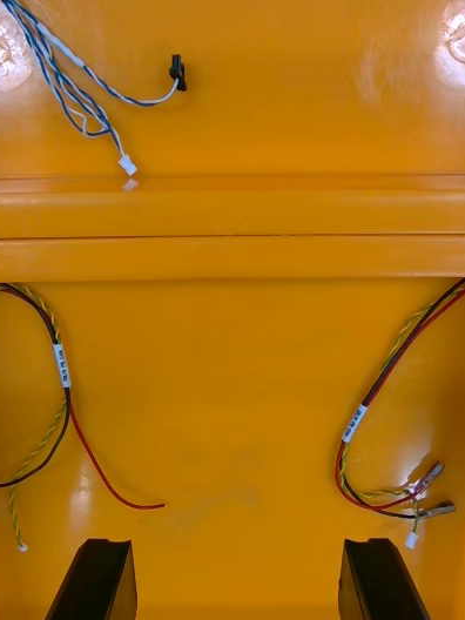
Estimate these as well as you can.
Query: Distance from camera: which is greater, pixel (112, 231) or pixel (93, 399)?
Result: pixel (93, 399)
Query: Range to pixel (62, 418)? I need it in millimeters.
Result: 253 millimeters
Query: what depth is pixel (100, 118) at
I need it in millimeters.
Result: 210 millimeters
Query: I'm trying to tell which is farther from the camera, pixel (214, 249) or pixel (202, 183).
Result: pixel (202, 183)
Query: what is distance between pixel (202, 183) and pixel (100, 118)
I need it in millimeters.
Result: 54 millimeters
